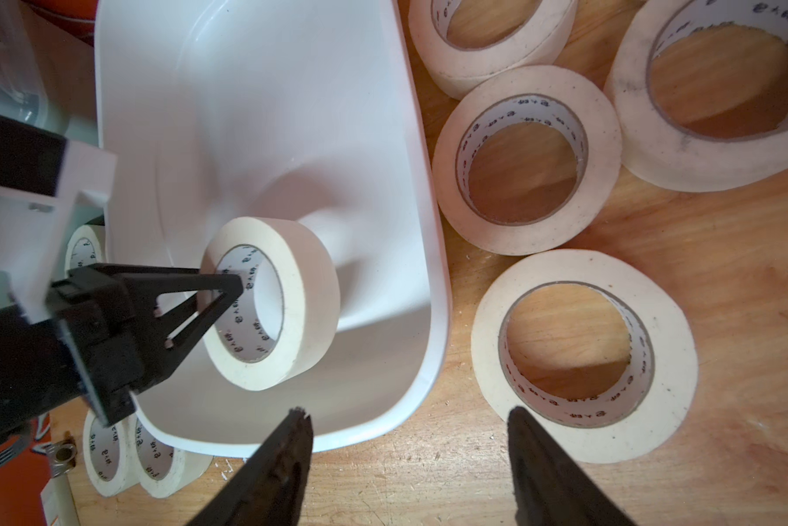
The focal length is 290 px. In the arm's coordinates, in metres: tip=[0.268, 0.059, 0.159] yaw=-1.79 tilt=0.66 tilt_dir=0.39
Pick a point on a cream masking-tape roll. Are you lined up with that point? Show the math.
Cream masking-tape roll: pixel (613, 426)
Where the gripper would land if lowered straight down: (477, 350)
Gap right in the picture ~ 0.076 m
Gap up in the picture ~ -0.032 m
Picture right, in the arm's axes = (cos(yaw), sin(yaw)) = (cos(-1.79), sin(-1.79)) = (-0.217, -0.976)
Picture up, in the arm's axes = (-sin(yaw), cos(yaw)) = (0.976, -0.217)
Move = gap right * picture right + gap up * picture up = 0.076 * (-0.217, -0.976) + (-0.032) * (0.976, -0.217) = (-0.048, -0.067) m
Target = tip + move = (0.268, 0.059) + (-0.048, -0.067) = (0.220, -0.008) m
Length of the move = sqrt((-0.048)**2 + (-0.067)**2) = 0.082 m
Lined up (within 0.02 m)? 0.082 >= 0.02, so no
